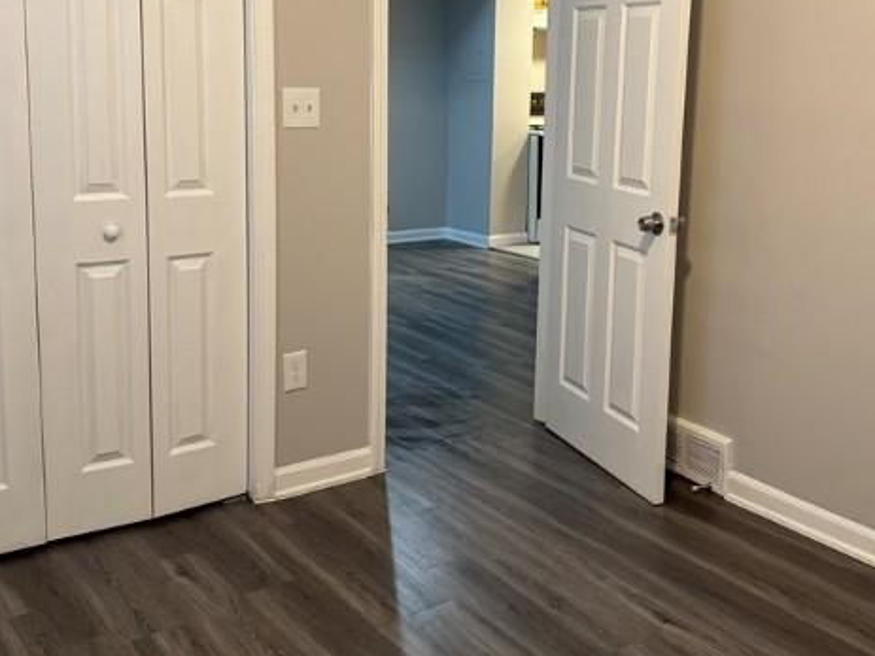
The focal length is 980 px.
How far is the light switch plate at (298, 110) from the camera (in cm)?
301.0
